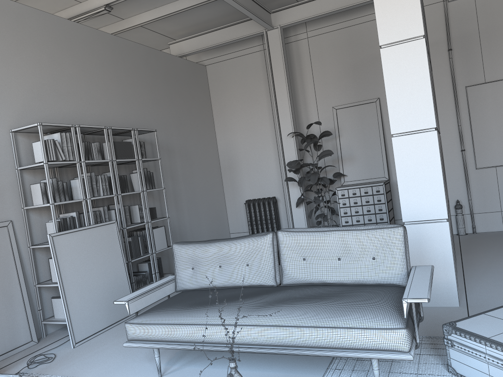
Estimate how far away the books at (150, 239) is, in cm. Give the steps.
Edges: (147, 225), (151, 252)
True span ≈ 38.8 cm
Apparent span = √((151 − 147)² + (252 − 225)²) = 27 px
Focal length ≈ 440 px
Depth = focal length × true span / apparent span = 440 × 38.8 / 27 = 632.3 cm
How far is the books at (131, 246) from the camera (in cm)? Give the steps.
Edges: (129, 236), (133, 258)
True span ≈ 28.9 cm
Apparent span = √((133 − 129)² + (258 − 236)²) = 22 px
Depth = focal length × true span / apparent span = 440 × 28.9 / 22 = 578.0 cm
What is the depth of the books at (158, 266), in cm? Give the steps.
Edges: (157, 257), (160, 279)
True span ≈ 30.9 cm
Apparent span = √((160 − 157)² + (279 − 257)²) = 22 px
Depth = focal length × true span / apparent span = 440 × 30.9 / 22 = 618.0 cm
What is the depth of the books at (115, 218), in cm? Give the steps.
Edges: (114, 208), (119, 227)
True span ≈ 24.9 cm
Apparent span = √((119 − 114)² + (227 − 208)²) = 20 px
Depth = focal length × true span / apparent span = 440 × 24.9 / 20 = 547.8 cm
